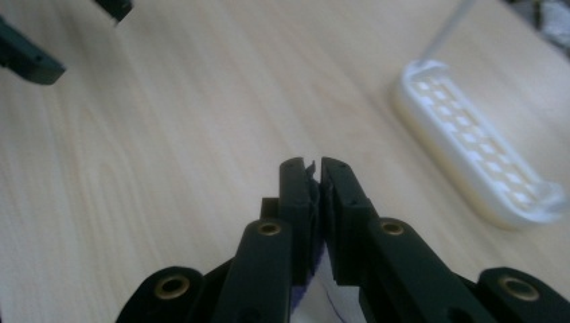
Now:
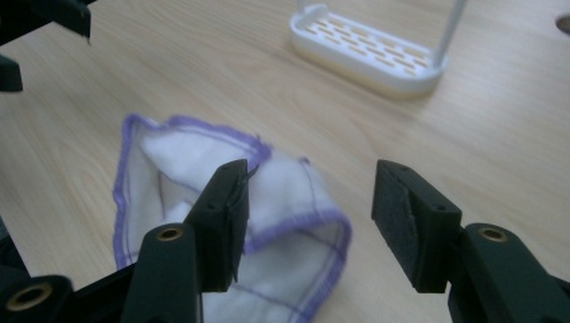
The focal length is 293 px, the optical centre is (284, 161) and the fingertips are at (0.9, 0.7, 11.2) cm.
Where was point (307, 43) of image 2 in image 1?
[412, 105]
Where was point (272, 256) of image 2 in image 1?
out of view
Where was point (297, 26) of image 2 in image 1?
[411, 79]
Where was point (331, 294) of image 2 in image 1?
out of view
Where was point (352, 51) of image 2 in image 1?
[458, 140]
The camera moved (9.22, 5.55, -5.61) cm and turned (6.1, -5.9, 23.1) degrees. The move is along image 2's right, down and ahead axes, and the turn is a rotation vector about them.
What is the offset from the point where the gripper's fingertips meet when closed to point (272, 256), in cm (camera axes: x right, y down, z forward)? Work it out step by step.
In image 1: out of view, so can't triangulate
Depth ≈ 17.4 cm
Right of the camera = (x - centre x) · depth / focal length = (272 - 284) · 17.4 / 293 = -0.7 cm
Down from the camera = (y - centre y) · depth / focal length = (256 - 161) · 17.4 / 293 = 5.6 cm
Offset = (right, down, depth) - fingertips = (-0.7, 5.6, 17.4) - (0.9, 0.7, 11.2) = (-1.6, 4.9, 6.2) cm
Between the fingers? no
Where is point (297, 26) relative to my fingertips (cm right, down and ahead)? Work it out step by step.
In image 1: (411, 79)
Lens distortion: small
Without the rotation = (411, 79) rotated by (-6.1, 5.9, -23.1) degrees = (405, 59)
Disparity in x = 405 - 297 = 108 px
Pixels from centre = 405 - 284 = 121 px
Depth = (focal length · move right - pixels from centre · move ahead) / disparity = (293 · 9.22 - 121 · (-5.61)) / 108 = (2701.46 - (-678.81)) / 108 = 3380.27 / 108 = 31.3 cm
Right of the camera = (x - centre x) · depth / focal length = (297 - 284) · 31.3 / 293 = 1.4 cm
Down from the camera = (y - centre y) · depth / focal length = (26 - 161) · 31.3 / 293 = -14.4 cm
Offset = (right, down, depth) - fingertips = (1.4, -14.4, 31.3) - (0.9, 0.7, 11.2) = (0.5, -15.1, 20.1) cm
Between the fingers? no
